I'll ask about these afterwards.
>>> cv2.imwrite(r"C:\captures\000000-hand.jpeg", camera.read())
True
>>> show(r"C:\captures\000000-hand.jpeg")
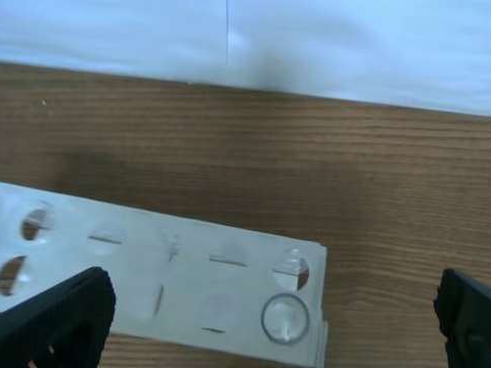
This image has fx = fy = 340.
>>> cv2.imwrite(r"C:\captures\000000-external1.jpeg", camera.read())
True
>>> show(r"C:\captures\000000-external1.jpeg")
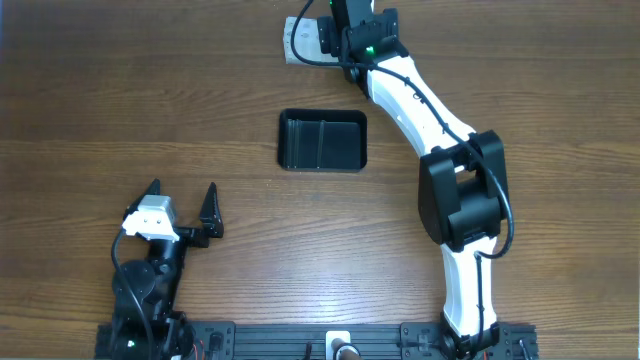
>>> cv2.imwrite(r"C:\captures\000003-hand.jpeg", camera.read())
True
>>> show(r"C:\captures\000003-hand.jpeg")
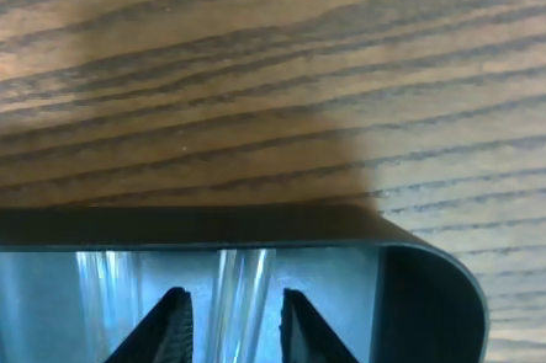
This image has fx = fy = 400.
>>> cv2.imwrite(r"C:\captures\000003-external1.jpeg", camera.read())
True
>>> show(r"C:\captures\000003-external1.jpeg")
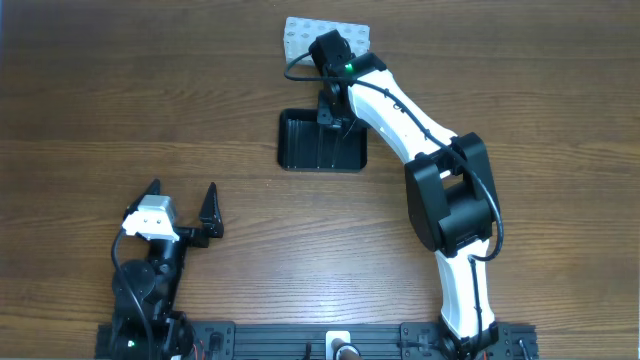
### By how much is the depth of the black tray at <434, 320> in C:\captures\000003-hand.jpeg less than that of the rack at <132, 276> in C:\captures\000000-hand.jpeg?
4.5 cm

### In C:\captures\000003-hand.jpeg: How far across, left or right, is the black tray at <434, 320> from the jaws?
right by 5.2 cm

